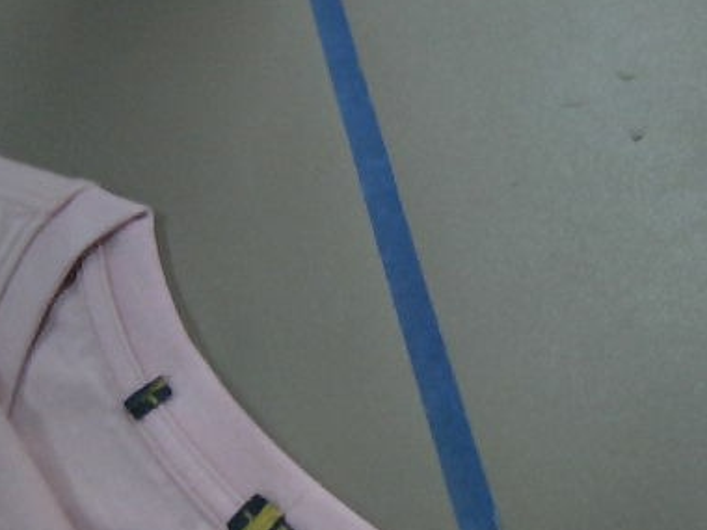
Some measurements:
How far from the camera would you say the surface at <183, 410> is?
=> 24 cm.
Find the distance between the surface at <306, 473> and the camera.
=> 22 cm.
depth of the surface at <678, 199>
=> 23 cm.
Estimate the distance from the camera to the surface at <700, 127>.
=> 24 cm.
Estimate the camera's range to the surface at <438, 75>.
=> 27 cm.
From this vantage point, how far off is the surface at <425, 382>?
=> 22 cm.
